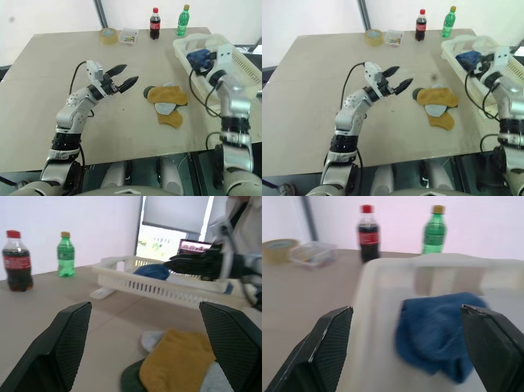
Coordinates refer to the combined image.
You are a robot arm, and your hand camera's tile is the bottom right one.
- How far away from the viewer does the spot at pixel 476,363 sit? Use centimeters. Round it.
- 8 cm
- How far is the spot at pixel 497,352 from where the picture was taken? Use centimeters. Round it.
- 6 cm
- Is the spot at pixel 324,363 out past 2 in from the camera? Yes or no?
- Yes
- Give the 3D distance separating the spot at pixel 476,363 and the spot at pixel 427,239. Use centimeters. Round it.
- 38 cm
